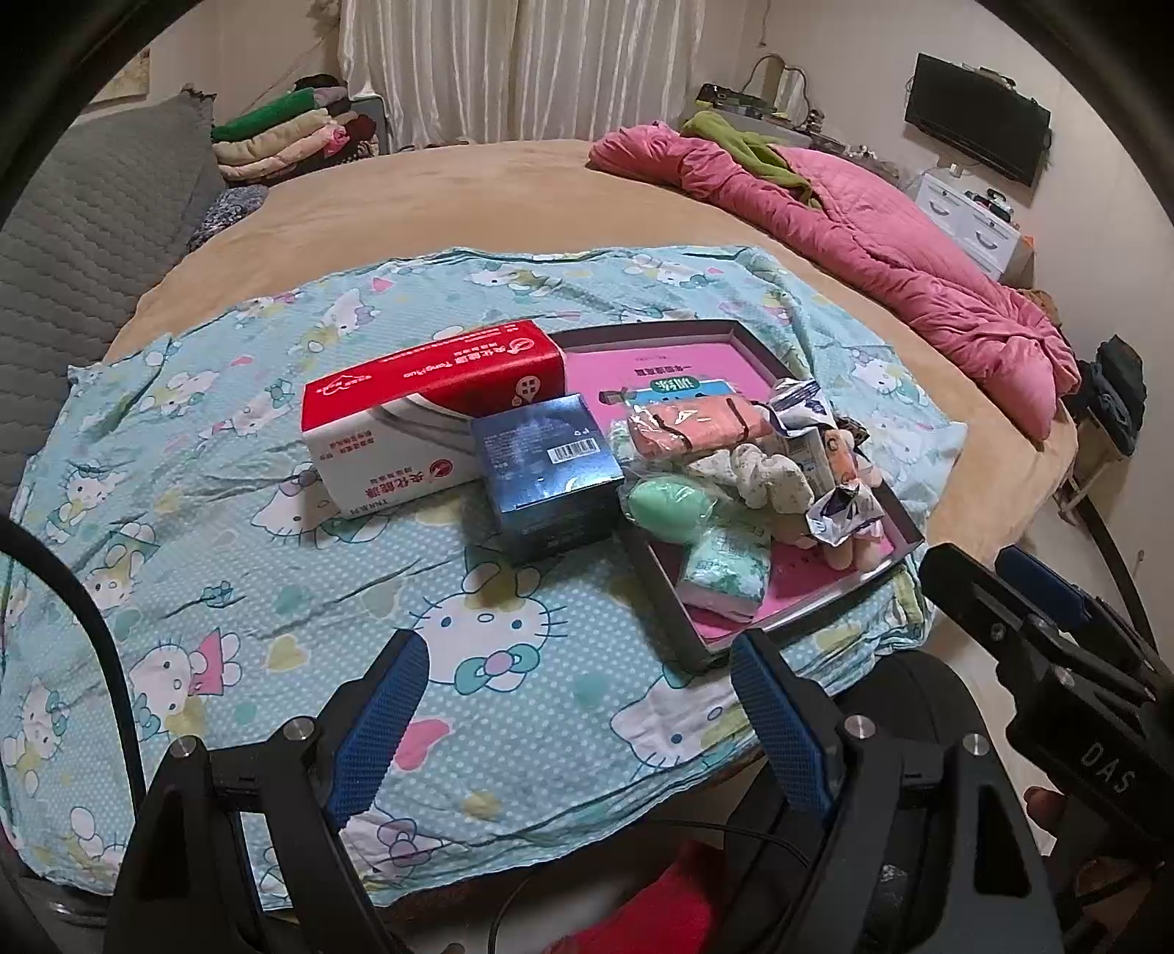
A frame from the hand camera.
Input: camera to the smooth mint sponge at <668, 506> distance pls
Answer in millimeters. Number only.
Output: 252
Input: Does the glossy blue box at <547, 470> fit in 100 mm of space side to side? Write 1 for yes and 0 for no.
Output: 1
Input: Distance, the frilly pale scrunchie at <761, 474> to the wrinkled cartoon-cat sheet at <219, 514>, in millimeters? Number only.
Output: 400
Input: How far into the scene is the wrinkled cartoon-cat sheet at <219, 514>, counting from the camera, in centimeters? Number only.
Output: 28.1
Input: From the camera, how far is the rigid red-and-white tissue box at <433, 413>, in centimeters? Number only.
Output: 26.5
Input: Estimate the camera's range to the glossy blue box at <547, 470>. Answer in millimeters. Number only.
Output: 253
